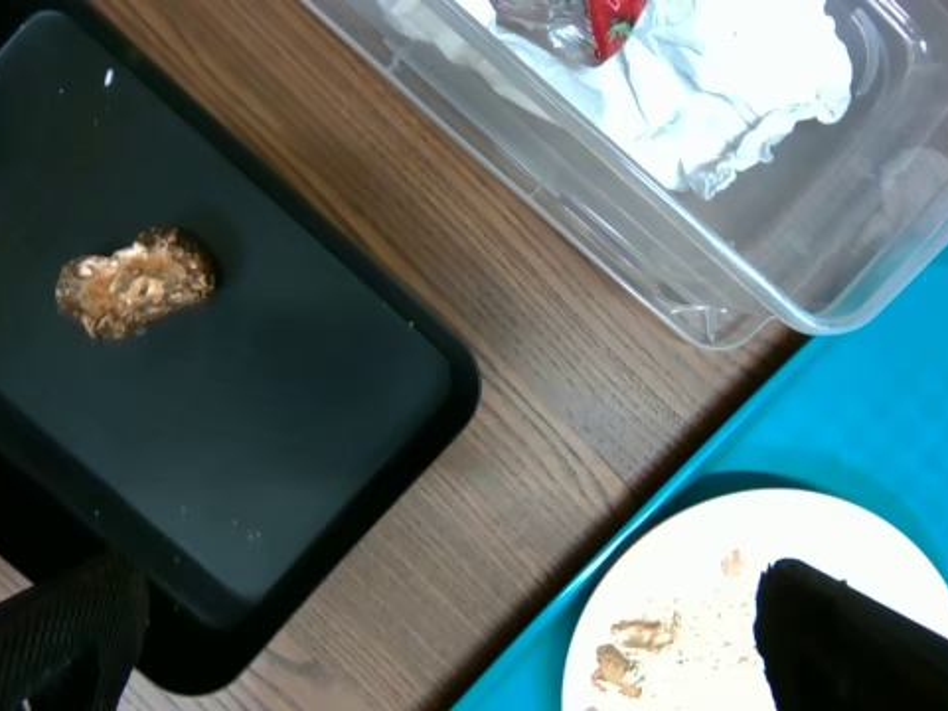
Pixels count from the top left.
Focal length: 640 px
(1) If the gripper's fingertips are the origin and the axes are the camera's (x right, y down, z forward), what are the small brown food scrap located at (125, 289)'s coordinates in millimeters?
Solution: [-136, -62, 171]
